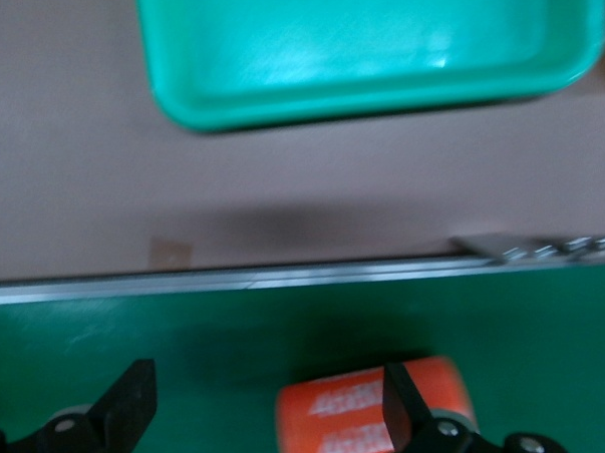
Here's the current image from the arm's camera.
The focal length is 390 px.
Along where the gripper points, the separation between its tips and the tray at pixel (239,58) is 9.7 centimeters.
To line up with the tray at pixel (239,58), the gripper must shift left.
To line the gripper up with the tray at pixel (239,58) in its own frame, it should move 2.5 centimeters to the left and 15.8 centimeters up.
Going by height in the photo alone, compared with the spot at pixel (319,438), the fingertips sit higher.
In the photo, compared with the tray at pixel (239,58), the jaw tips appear lower.
